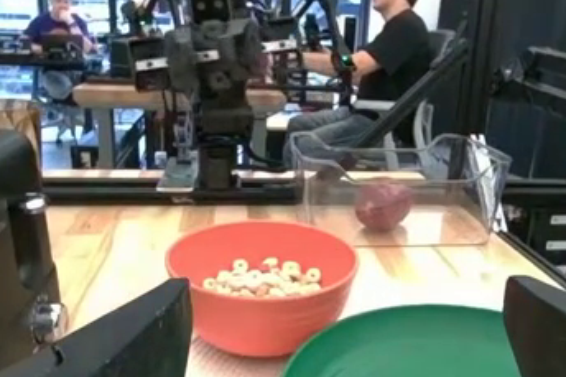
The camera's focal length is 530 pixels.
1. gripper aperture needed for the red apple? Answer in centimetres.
6.8
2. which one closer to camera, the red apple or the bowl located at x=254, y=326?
bowl
